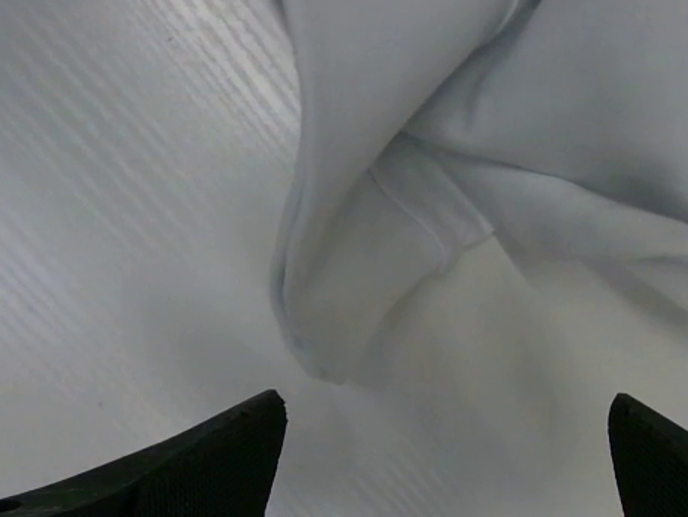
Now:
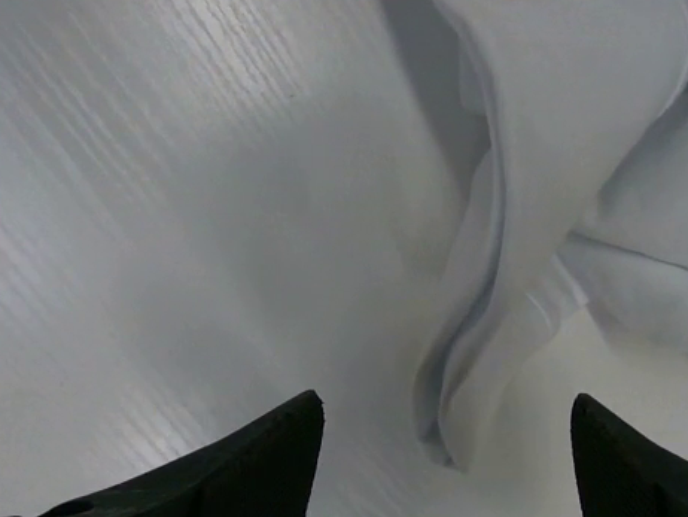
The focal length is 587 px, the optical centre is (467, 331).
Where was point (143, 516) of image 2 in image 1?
on the gripper
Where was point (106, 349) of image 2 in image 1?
[13, 297]
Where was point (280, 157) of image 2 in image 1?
[165, 102]
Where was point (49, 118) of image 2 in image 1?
out of view
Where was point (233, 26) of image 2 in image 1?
out of view
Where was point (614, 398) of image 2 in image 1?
[539, 336]
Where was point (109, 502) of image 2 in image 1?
on the gripper
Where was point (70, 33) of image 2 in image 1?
out of view
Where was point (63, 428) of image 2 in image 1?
out of view
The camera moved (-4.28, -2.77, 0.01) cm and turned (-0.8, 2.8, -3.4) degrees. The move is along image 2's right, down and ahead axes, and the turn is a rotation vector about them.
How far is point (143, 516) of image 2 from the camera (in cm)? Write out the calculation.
Same point in image 1: it moves with the camera, so can't triangulate
Depth ≈ 7.2 cm
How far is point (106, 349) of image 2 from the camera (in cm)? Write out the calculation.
Same point in image 1: (13, 297)
Lens distortion: too large to triangulate
Depth ≈ 17.8 cm
